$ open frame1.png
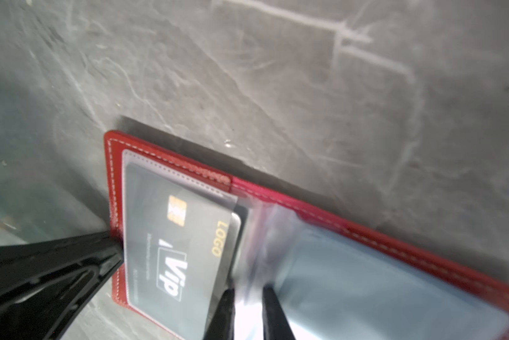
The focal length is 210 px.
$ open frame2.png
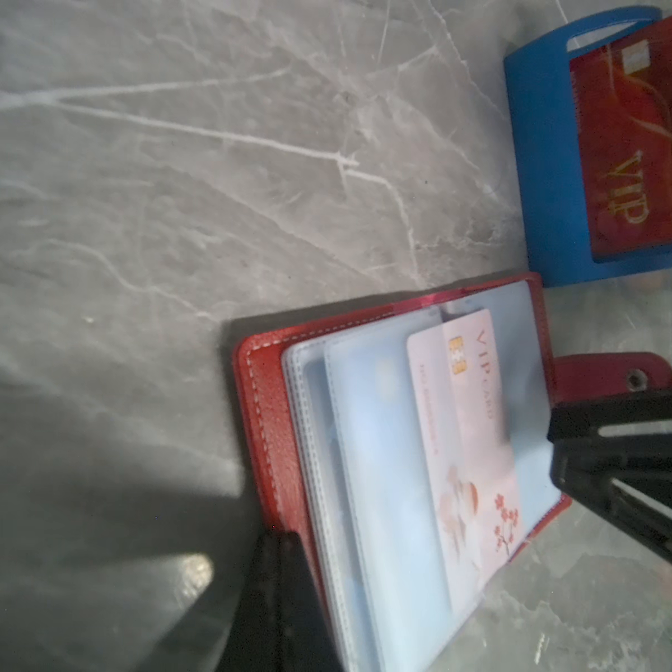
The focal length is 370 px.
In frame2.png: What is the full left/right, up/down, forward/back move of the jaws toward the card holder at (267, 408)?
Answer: 0.1 in left / 1.2 in up / 0.6 in forward.
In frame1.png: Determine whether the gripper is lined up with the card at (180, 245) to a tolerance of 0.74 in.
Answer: No.
